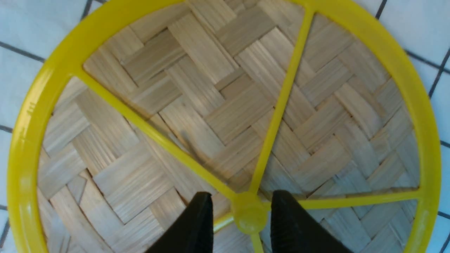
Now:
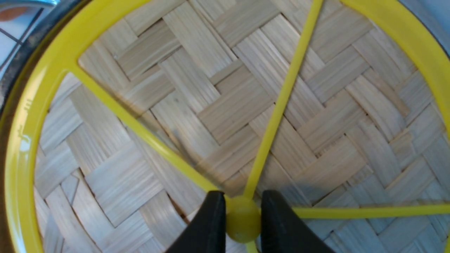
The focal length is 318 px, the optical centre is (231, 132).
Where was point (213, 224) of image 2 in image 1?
on the gripper
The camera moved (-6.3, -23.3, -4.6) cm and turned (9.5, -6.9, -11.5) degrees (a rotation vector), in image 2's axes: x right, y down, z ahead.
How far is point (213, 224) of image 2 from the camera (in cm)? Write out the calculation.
Same point in image 1: it moves with the camera, so can't triangulate
Depth ≈ 9.0 cm
